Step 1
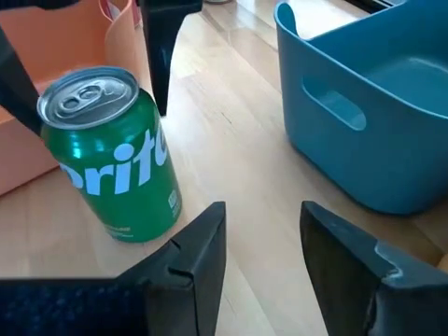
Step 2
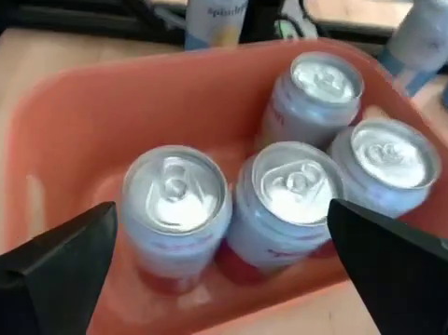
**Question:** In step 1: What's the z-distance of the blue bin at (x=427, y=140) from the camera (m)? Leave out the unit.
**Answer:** 0.160

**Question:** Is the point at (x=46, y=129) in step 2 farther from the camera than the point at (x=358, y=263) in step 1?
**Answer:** Yes

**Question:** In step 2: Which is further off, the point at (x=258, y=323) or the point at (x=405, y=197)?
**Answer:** point at (x=258, y=323)

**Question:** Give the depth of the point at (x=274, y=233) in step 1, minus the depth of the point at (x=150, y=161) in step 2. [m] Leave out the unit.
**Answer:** 0.081

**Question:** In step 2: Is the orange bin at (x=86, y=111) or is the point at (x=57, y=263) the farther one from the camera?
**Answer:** orange bin at (x=86, y=111)

